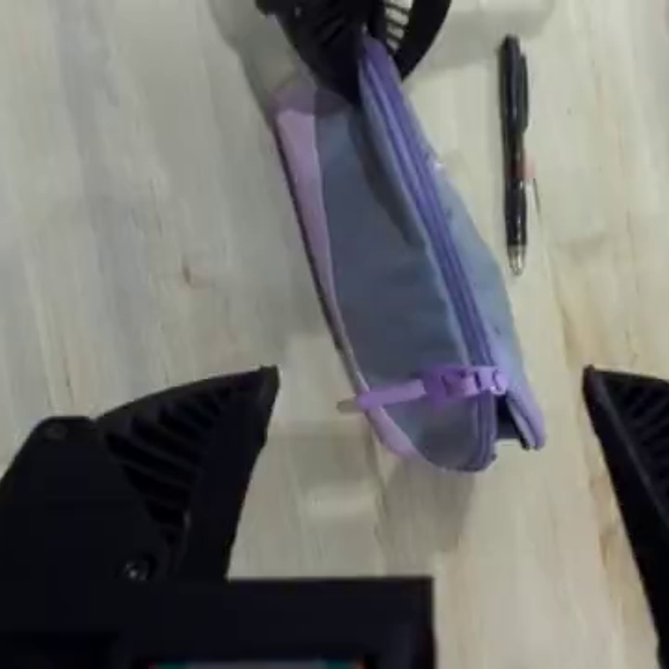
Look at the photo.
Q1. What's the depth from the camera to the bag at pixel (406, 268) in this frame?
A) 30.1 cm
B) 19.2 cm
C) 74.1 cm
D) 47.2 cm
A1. A)

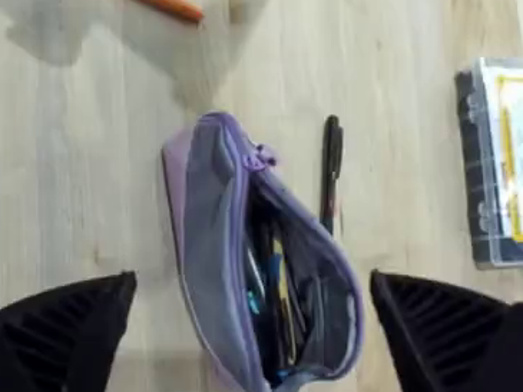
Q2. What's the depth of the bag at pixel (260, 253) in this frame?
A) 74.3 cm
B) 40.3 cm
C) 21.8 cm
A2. B)

